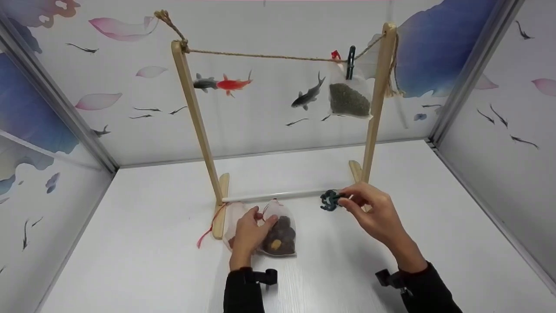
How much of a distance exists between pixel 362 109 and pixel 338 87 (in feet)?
0.198

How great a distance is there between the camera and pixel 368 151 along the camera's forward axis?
1.865 feet

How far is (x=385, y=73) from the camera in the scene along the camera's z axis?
41.2cm

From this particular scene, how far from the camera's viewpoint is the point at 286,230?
601 millimetres

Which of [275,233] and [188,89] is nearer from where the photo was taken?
[188,89]

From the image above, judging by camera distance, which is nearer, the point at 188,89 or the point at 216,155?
the point at 188,89

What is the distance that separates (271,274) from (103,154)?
719 millimetres

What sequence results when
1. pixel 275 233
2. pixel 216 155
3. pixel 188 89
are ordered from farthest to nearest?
pixel 216 155 > pixel 275 233 > pixel 188 89

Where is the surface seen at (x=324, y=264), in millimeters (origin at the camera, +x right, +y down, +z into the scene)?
(119, 259, 549)

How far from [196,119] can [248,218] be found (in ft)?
0.892

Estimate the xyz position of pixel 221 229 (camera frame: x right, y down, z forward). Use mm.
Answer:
(-140, 198, 624)

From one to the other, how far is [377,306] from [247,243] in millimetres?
303

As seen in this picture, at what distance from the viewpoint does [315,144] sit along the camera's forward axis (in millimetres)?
845

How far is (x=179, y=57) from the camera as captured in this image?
356 millimetres

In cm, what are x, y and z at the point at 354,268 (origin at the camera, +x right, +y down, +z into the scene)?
(18.8, 26.2, 54.0)

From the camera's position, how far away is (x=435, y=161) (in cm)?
75.8

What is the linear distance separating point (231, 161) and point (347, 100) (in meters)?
0.506

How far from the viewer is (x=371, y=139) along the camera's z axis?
531 mm

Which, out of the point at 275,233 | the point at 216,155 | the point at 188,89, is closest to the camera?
the point at 188,89

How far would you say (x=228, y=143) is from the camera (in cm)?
83.4

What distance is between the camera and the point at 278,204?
2.095ft

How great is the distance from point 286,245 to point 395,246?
0.823ft

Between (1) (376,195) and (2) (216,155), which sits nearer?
(1) (376,195)
